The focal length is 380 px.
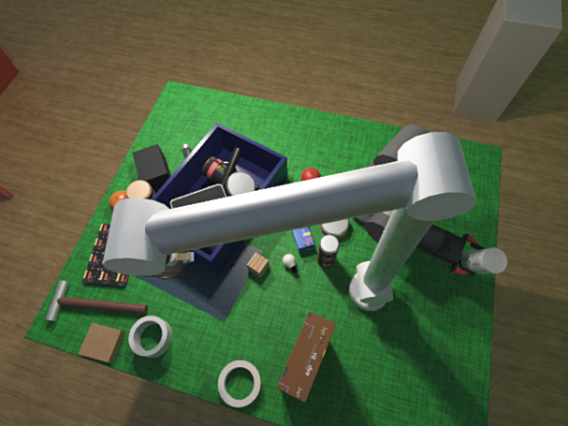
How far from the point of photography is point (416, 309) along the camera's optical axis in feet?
3.42

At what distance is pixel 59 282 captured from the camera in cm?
107.9

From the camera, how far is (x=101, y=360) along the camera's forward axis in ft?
3.30

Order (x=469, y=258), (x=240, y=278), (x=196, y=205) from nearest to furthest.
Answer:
1. (x=196, y=205)
2. (x=469, y=258)
3. (x=240, y=278)

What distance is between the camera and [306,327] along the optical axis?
0.81 m

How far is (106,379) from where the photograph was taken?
179.7cm

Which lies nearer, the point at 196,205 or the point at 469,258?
the point at 196,205

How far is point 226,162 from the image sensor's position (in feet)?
4.00

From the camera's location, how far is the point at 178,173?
1.12 metres

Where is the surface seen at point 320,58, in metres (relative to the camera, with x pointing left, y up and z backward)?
(-0.257, 1.090, -2.670)

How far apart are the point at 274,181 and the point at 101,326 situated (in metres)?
0.62

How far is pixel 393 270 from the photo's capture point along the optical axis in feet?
2.57

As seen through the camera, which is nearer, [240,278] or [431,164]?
[431,164]

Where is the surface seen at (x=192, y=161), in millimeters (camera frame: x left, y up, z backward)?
(280, 157, -1153)

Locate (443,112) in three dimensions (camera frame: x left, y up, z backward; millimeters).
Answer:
(-1013, 639, -2425)

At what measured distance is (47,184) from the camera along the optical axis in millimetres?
2283

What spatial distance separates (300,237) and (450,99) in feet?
6.21

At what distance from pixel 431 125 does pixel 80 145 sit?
2.23 metres

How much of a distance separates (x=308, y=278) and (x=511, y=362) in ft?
4.28

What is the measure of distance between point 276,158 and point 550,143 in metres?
2.01

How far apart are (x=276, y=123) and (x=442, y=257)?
2.325 feet

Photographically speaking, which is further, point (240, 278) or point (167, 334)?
point (240, 278)

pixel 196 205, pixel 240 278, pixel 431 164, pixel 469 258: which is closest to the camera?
pixel 431 164
